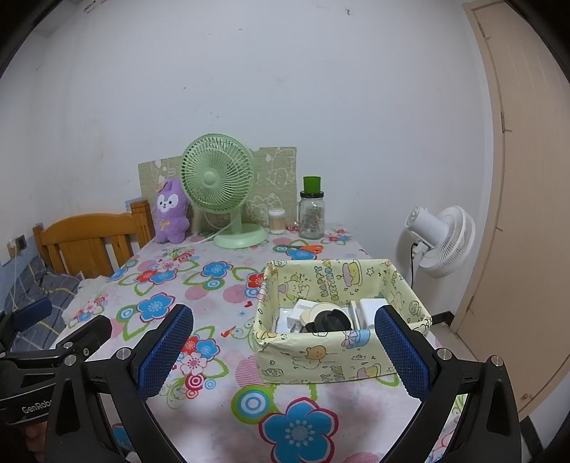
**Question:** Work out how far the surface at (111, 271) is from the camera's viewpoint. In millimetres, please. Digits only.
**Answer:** 796

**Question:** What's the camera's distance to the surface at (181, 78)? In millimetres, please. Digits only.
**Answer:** 552

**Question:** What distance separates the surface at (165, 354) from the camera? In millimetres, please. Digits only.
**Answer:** 76

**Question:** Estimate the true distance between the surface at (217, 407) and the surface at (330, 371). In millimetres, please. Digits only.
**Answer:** 141

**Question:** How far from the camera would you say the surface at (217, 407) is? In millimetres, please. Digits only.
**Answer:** 199

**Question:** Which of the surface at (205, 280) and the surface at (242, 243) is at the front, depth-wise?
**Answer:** surface at (205, 280)

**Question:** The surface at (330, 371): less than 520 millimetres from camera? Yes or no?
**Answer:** yes

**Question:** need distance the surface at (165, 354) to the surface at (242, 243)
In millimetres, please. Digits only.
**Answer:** 558

